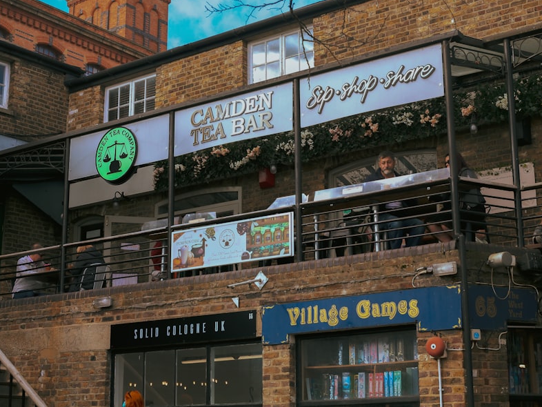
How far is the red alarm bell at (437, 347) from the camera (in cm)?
900.0
